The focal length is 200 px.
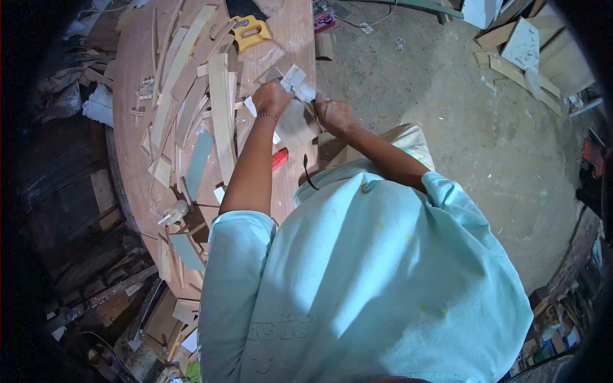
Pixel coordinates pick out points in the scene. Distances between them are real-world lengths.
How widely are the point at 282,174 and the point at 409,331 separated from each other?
49.1cm

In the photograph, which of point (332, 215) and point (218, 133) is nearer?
point (332, 215)

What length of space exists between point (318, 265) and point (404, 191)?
14.3 cm

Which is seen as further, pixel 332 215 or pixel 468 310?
pixel 332 215

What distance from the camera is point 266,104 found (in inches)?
13.64

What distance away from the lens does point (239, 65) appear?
0.43 meters

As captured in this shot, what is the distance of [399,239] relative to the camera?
7.50 inches

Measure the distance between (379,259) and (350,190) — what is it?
11.6 cm

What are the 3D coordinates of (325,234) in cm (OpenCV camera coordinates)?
(0.9, 3.8, 20.8)

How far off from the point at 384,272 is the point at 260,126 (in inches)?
11.66

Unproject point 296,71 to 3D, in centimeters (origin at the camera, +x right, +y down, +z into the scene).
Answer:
(-4.2, -25.4, 33.4)

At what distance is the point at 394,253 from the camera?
7.19 inches

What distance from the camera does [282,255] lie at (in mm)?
201

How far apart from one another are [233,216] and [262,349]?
150mm

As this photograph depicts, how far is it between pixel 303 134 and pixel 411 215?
33.0 centimetres

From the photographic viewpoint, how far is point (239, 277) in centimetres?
16.8

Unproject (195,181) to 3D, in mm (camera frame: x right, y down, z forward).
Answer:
(-445, -60, 615)

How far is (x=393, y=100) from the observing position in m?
1.03

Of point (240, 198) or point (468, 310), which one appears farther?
point (240, 198)

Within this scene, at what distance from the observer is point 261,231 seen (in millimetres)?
222

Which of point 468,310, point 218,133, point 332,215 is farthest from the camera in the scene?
point 218,133

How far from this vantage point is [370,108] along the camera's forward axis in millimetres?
1079

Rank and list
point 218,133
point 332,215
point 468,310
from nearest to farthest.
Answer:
point 468,310, point 332,215, point 218,133
